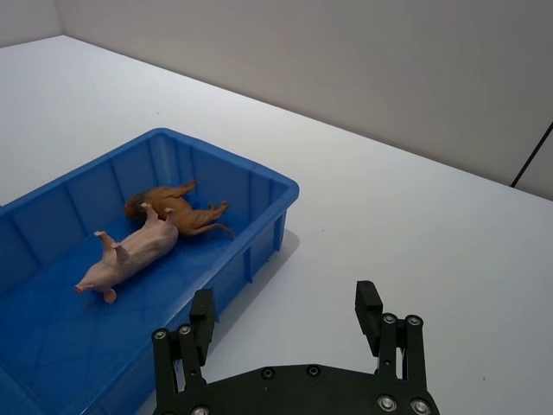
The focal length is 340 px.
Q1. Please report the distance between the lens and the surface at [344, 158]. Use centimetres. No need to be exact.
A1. about 47 cm

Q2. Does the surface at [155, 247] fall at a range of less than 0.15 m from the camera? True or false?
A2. false

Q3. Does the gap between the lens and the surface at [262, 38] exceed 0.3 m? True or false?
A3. true

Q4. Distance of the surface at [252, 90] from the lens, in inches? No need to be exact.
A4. about 23 in

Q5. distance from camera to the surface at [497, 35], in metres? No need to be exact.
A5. about 0.37 m

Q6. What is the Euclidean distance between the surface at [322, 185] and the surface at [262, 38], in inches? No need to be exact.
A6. about 11 in

